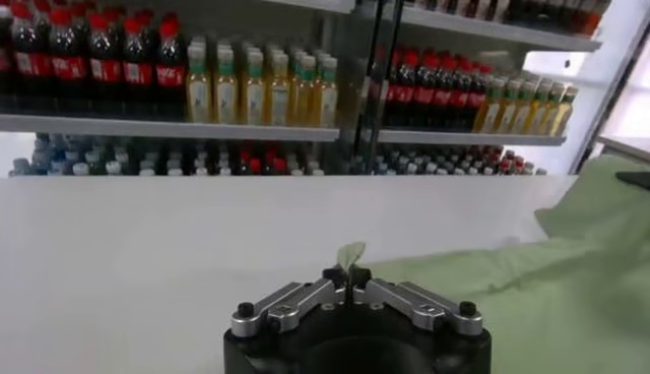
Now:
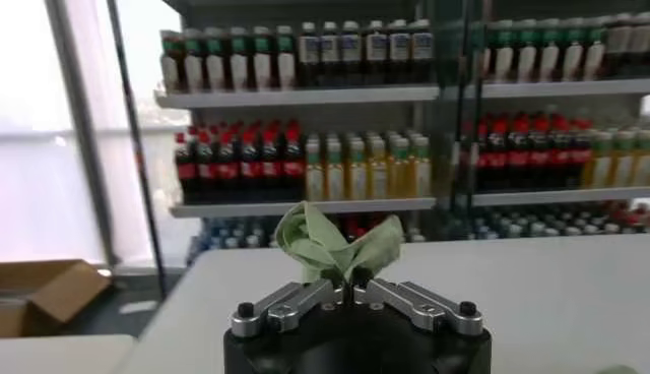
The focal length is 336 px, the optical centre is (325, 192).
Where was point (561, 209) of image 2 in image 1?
[450, 151]
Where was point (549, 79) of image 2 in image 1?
[464, 13]
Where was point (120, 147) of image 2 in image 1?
out of view
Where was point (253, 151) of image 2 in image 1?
[108, 46]
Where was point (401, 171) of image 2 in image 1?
[305, 95]
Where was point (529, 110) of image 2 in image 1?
[436, 48]
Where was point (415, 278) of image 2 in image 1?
[322, 221]
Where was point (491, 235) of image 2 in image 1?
[389, 172]
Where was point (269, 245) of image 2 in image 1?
[140, 174]
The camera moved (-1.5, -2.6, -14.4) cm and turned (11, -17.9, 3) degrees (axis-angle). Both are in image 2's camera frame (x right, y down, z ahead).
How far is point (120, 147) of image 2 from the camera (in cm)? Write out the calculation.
Match in image 1: out of view, so can't triangulate
Depth ~ 171.2 cm
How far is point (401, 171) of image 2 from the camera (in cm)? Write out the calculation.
Match in image 1: (305, 95)
Lens distortion: small
Corrected for the turn = (305, 95) rotated by (-11, 17.9, -3) degrees = (408, 159)
Disparity in y = 159 - 171 = -12 px
Pixels from centre = 159 - 192 = -33 px
Depth = (focal length * move down - pixels from centre * move ahead) / disparity = (336 * (-2.6) - (-33) * (-14.4)) / (-12) = (-873.6 - 475.2) / (-12) = -1348.8 / (-12) = 112.4 cm
